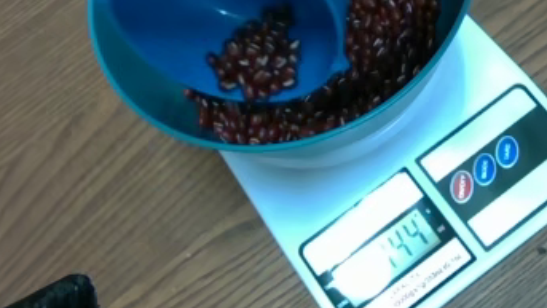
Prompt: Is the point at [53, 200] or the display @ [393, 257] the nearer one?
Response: the display @ [393, 257]

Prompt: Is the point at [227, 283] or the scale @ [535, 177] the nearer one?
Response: the scale @ [535, 177]

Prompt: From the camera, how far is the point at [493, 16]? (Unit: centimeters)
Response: ~28.3 centimeters

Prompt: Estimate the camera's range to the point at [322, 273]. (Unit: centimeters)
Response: ~25.5 centimeters

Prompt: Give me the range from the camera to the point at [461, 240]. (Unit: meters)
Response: ~0.241 meters

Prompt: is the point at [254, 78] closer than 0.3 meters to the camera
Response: yes

